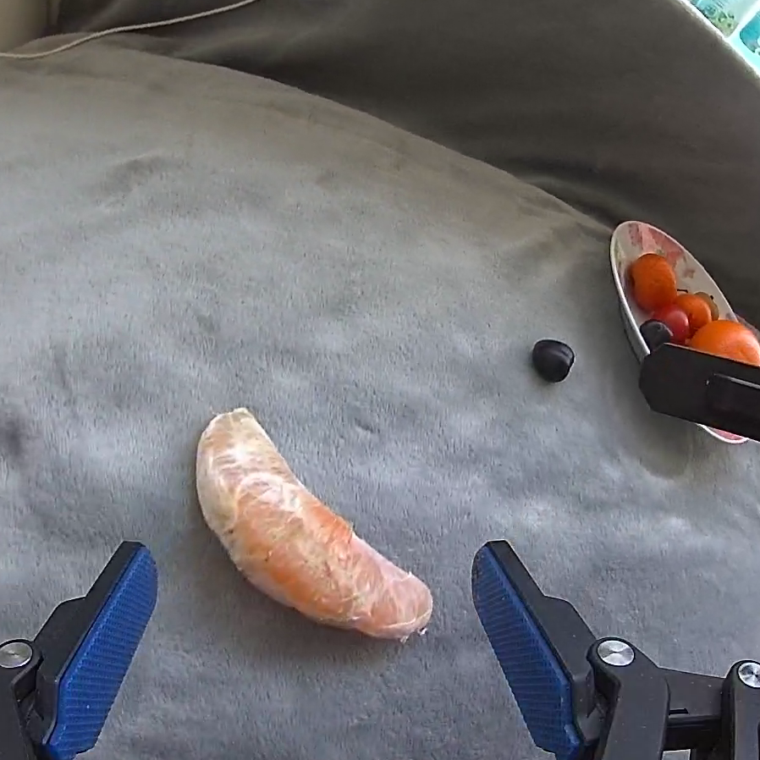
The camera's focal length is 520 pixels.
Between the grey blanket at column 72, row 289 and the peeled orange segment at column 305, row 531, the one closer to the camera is the peeled orange segment.
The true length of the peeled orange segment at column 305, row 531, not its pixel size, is 96 millimeters.
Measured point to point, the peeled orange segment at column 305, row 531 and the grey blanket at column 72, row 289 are 138 millimeters apart.
